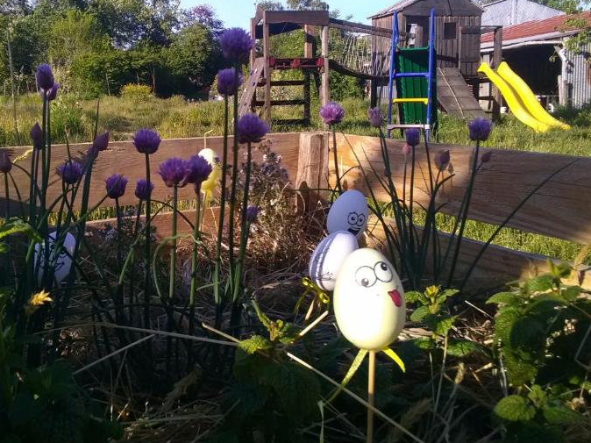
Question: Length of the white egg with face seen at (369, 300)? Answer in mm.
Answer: 60 millimetres.

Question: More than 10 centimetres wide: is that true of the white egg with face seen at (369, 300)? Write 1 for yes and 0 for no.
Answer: 0

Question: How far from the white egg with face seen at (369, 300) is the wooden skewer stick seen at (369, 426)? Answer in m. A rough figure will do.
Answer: 0.07 metres.

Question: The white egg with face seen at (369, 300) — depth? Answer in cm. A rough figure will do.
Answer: 49 centimetres.

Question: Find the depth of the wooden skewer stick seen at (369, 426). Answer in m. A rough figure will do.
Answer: 0.49 metres.

